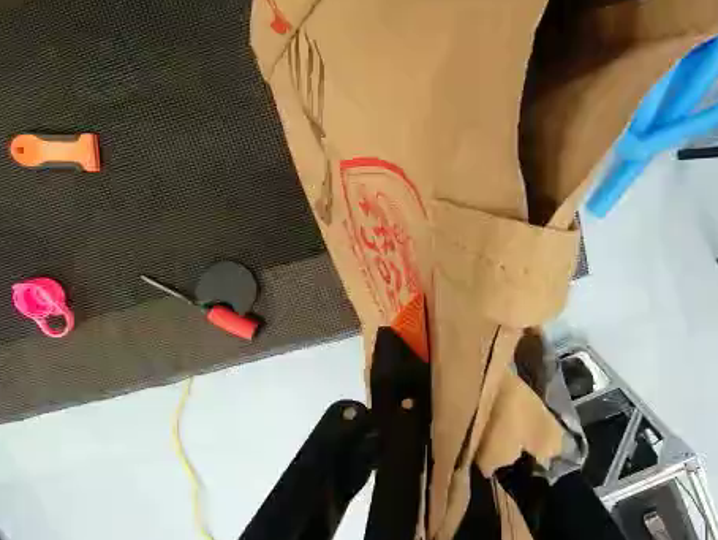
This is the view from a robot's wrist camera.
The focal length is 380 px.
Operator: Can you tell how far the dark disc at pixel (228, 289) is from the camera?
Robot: Around 52.6cm.
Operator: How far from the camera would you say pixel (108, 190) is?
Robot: Approximately 53.7cm.
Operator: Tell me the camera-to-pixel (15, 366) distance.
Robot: 63.6cm, roughly.
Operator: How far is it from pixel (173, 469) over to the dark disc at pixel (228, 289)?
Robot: Roughly 125.2cm in a straight line.
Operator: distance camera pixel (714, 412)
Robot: 106.2cm from the camera.
